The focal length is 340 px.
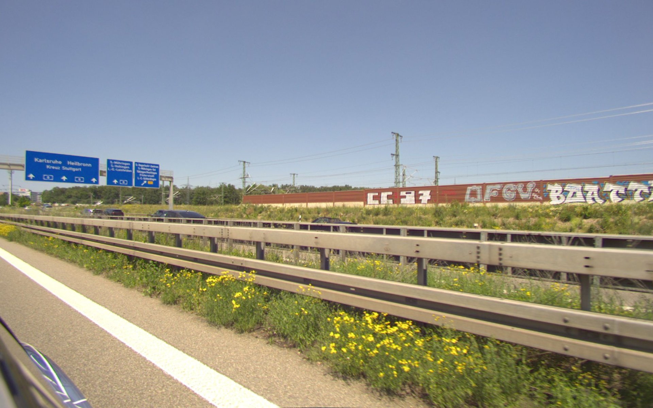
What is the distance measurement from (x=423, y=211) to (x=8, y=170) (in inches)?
2150

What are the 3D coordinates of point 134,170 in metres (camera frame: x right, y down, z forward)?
(-31.78, -5.37, 57.65)

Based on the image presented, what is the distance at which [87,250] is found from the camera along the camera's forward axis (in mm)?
9804

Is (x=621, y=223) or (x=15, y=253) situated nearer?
(x=15, y=253)

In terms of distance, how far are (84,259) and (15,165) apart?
171 ft

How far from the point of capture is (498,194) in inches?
1345

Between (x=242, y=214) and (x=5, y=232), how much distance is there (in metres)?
34.9

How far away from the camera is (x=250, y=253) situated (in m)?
11.9

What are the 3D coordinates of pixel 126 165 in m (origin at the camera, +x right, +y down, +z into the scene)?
(-32.61, -6.10, 56.76)

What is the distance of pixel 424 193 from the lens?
3935 centimetres

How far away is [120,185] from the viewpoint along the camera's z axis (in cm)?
5599

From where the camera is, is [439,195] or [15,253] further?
[439,195]

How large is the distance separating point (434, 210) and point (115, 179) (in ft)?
163

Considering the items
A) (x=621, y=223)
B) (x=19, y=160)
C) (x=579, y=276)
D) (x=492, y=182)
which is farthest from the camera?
(x=19, y=160)

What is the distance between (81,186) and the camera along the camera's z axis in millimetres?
51856

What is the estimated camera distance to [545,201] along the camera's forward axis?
31.5m

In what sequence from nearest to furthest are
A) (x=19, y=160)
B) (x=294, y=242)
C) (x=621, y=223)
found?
(x=294, y=242) → (x=621, y=223) → (x=19, y=160)

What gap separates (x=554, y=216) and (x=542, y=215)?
3.02 feet

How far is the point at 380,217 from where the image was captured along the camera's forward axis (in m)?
39.8

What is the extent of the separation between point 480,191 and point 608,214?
10732 mm

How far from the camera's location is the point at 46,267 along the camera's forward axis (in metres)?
8.75

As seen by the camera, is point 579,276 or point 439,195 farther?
point 439,195

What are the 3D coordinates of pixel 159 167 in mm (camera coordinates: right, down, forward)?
(-28856, -6154, 60420)
